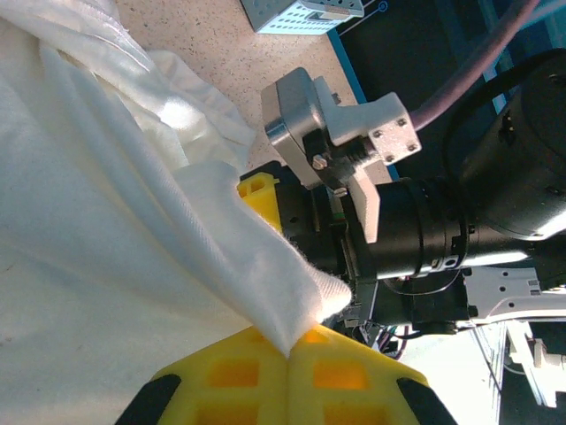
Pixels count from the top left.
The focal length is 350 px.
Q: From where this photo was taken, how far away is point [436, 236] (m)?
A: about 0.185 m
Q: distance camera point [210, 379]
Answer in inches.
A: about 2.6 in
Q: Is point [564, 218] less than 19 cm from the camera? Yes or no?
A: yes
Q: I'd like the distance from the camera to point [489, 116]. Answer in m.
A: about 0.603 m
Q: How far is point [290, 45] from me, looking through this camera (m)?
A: about 0.530 m
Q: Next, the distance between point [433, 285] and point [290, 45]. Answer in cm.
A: about 40.3 cm
